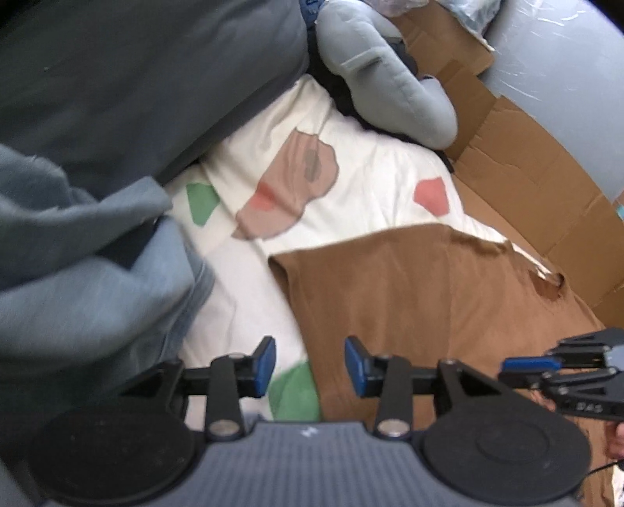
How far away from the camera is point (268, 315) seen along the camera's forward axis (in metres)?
0.210

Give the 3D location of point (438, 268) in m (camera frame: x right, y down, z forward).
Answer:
(0.131, 0.000, 0.266)

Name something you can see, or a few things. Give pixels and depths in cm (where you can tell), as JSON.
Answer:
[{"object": "brown shirt", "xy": [421, 304], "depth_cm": 23.5}, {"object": "crumpled blue-grey garment", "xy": [90, 281]}, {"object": "bedspread", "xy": [242, 281], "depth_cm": 22.2}, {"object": "grey padded cushion", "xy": [386, 78], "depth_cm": 26.3}, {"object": "dark grey blanket", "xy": [148, 78], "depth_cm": 16.0}]

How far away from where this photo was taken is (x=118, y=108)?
0.158 m

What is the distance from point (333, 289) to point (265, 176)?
0.140 m

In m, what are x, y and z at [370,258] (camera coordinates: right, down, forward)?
(0.054, -0.008, 0.241)

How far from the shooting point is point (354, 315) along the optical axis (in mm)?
206

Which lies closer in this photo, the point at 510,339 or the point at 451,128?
the point at 510,339

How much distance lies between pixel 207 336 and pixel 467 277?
26.6 centimetres

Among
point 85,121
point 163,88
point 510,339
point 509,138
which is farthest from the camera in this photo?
point 509,138

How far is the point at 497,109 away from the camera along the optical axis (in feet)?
1.283

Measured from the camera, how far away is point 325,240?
0.269 meters

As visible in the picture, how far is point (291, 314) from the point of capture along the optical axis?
8.44 inches

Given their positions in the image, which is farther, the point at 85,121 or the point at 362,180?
the point at 362,180

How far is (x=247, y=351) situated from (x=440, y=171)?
1.066 ft

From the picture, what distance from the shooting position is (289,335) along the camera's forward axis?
0.667 feet

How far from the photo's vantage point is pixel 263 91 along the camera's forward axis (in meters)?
0.257

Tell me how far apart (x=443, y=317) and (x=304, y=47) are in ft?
1.100
